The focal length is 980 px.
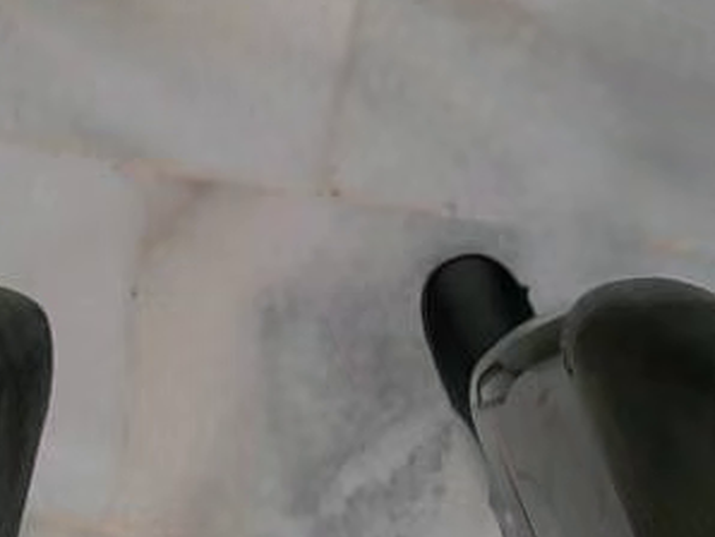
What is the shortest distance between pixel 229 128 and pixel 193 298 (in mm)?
115

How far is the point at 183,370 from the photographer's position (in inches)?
25.13

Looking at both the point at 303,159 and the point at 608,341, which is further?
the point at 303,159

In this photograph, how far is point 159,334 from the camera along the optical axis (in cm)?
64.0

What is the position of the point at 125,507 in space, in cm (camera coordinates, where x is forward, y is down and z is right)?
(63.8, 15.9, -15.4)

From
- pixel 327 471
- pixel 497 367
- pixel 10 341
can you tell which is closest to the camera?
pixel 10 341

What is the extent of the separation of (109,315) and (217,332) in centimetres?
7.4

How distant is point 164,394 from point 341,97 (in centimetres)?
22.7

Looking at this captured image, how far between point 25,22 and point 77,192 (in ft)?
0.41

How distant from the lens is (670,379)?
8.6cm

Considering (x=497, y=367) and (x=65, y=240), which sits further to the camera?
(x=65, y=240)

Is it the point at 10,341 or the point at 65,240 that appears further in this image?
the point at 65,240

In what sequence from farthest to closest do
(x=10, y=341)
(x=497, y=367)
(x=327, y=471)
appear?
(x=327, y=471) → (x=497, y=367) → (x=10, y=341)

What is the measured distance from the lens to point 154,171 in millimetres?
644

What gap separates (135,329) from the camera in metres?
0.64

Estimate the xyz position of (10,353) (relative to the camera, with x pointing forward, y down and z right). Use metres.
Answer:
(0.080, 0.007, -0.029)

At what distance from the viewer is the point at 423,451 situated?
2.077 ft

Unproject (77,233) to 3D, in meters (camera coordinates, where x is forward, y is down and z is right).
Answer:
(0.644, -0.023, -0.188)

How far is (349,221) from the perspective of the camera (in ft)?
2.10

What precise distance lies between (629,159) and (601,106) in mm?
38

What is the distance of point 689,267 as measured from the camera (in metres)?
0.64

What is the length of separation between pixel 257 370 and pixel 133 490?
116 mm

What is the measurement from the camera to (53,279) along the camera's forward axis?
2.110 feet
